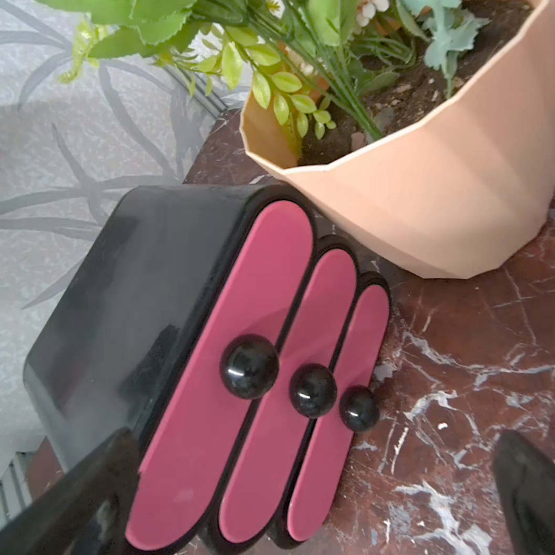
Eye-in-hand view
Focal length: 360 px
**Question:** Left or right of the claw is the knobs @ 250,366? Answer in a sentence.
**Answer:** Relative to my fingers, the knobs @ 250,366 is on my left.

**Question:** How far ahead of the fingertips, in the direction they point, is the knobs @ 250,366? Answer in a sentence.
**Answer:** Moving straight along its axis, the tool tip reaches the level of the knobs @ 250,366 after 7.1 centimetres.

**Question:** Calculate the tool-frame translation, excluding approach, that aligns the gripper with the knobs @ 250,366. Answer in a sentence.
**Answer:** To center the knobs @ 250,366 on the tool axis, the gripper moves 3.2 centimetres left and 4.5 centimetres down.

